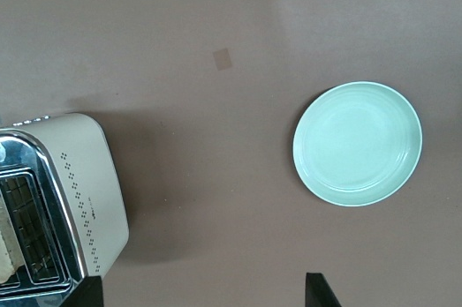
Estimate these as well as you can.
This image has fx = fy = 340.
**Tell me how to nudge the arm so it's aiming right at the mint-green plate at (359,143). Give it in inches. Format: JSON Count right and up as positive.**
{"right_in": 8.6, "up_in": 1.7}

**fingers to the toaster how far
Give it in inches. Format: JSON**
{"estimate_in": 13.3}

**Distance the end effector must still advance to come level with the mint-green plate (inches)? Format: JSON**
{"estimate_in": 15.3}

